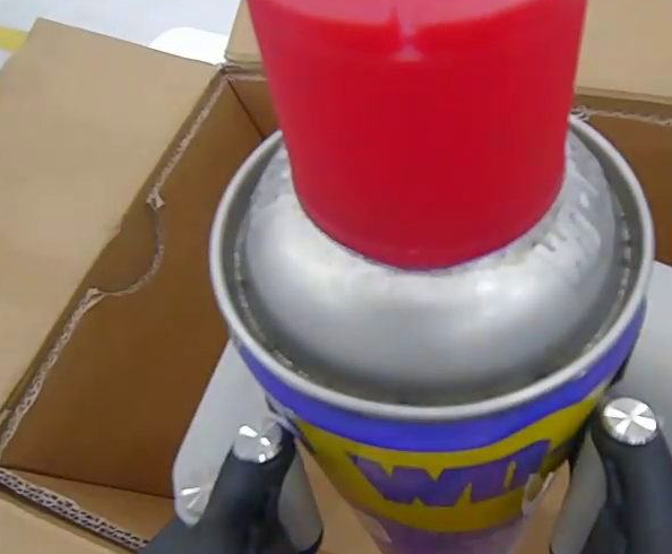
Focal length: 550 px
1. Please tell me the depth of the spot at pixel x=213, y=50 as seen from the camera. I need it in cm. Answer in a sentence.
Relative to the camera, the spot at pixel x=213, y=50 sits at a depth of 58 cm.
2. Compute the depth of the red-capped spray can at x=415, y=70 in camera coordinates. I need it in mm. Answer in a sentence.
Looking through the camera, the red-capped spray can at x=415, y=70 is about 48 mm away.
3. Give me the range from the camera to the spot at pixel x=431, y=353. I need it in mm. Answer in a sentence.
The camera is separated from the spot at pixel x=431, y=353 by 66 mm.
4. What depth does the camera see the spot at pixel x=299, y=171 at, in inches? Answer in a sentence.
The distance from the camera to the spot at pixel x=299, y=171 is 3 in.
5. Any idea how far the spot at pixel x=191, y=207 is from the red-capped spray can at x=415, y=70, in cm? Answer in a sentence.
A straight line from the spot at pixel x=191, y=207 to the red-capped spray can at x=415, y=70 would be 29 cm long.
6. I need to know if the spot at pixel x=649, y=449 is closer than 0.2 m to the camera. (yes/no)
yes
